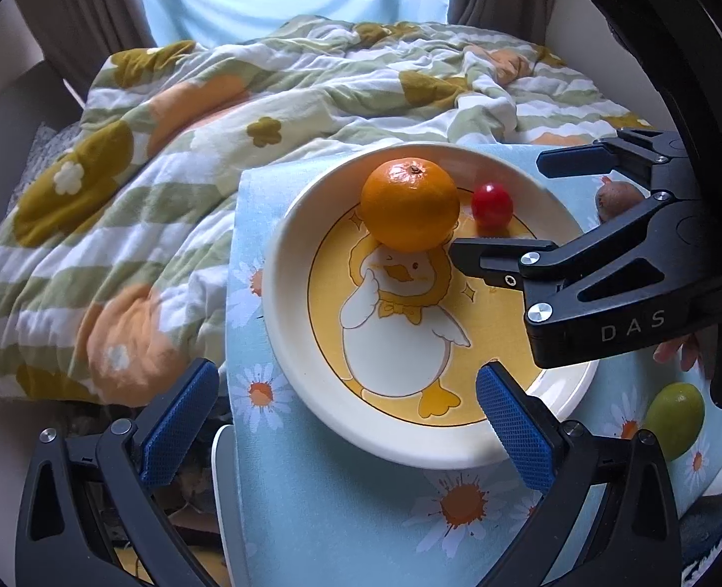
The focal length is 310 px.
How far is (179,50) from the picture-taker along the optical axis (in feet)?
1.63

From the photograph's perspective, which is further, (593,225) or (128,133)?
(128,133)

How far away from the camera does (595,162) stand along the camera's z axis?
0.12m

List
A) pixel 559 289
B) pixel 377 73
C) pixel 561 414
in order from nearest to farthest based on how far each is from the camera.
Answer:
pixel 559 289 < pixel 561 414 < pixel 377 73

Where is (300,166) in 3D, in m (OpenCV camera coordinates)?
(-0.051, -0.108, 0.244)

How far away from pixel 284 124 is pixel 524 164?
43.9 cm

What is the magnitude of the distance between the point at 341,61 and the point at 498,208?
2.207ft

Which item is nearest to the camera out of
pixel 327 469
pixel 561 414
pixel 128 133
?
pixel 561 414

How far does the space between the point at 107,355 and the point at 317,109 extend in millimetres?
579

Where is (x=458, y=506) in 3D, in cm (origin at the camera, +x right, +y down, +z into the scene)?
(5.5, 11.9, 13.5)

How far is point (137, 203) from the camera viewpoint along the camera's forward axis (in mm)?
423

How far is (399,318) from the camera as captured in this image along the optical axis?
0.17m

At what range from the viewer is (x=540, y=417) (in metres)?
0.07

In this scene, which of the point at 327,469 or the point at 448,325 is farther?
the point at 448,325

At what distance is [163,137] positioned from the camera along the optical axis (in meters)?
0.48

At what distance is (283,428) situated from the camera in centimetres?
15.6

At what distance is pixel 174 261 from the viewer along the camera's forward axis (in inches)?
17.09

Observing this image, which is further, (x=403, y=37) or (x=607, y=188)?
(x=403, y=37)

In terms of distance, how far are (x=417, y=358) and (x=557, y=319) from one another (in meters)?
0.10

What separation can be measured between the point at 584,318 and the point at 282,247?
147mm

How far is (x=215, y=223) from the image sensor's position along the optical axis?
0.45 metres

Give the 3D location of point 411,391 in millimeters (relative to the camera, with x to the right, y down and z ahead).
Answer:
(27, 52, 157)

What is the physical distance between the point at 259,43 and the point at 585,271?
0.81m
